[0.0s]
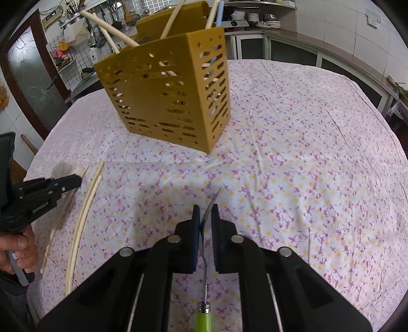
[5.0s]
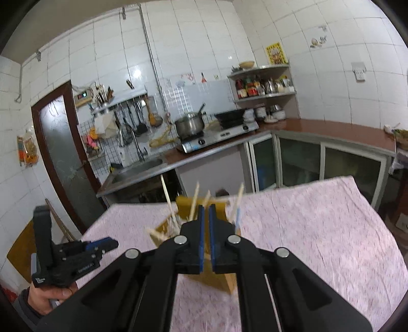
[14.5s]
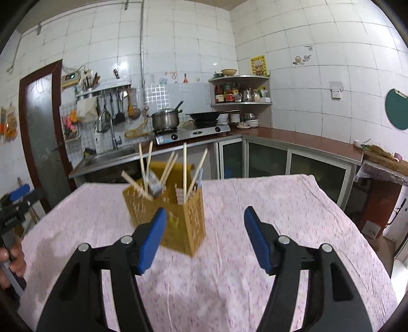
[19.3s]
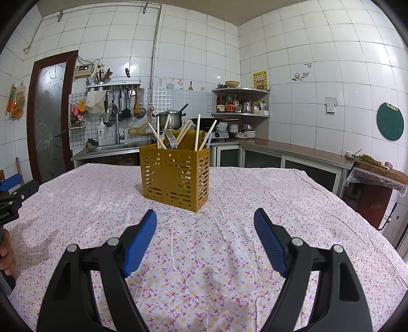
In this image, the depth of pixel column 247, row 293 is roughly 137 mm.
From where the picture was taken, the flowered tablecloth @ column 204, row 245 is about 230 mm away.
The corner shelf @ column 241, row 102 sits 1987 mm from the camera.
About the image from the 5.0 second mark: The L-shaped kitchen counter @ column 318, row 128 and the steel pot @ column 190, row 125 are 1091 mm apart.
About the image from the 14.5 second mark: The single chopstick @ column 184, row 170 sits 304 mm from the camera.
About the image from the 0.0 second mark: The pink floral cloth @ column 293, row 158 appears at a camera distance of 157 mm.
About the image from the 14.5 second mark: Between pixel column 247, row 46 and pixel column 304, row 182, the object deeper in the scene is pixel column 247, row 46.
